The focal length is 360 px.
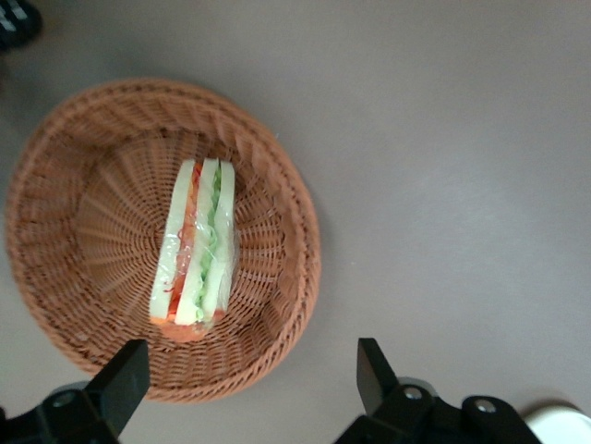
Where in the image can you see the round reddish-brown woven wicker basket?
(65,176)

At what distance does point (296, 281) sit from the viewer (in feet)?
1.00

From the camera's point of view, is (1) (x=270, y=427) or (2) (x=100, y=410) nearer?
(2) (x=100, y=410)

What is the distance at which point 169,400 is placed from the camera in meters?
0.33

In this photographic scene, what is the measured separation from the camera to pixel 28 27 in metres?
0.33

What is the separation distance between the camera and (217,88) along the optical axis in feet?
1.09

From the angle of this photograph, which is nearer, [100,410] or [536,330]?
[100,410]

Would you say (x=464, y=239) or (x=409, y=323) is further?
(x=409, y=323)

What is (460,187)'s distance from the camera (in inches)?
12.72

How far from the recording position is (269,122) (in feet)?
1.09

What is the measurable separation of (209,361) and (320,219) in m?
0.18

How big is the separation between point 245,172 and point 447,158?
183 millimetres

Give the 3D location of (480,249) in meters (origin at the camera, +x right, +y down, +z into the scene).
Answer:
(0.170, 0.021, 0.331)

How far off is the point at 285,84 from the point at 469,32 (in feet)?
0.53

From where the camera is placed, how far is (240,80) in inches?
12.93

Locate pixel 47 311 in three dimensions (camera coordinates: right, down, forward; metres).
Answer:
(-0.242, 0.081, 0.343)

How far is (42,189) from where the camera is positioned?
328 millimetres

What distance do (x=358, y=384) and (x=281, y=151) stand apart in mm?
188

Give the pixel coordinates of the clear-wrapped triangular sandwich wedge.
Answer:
(196, 242)
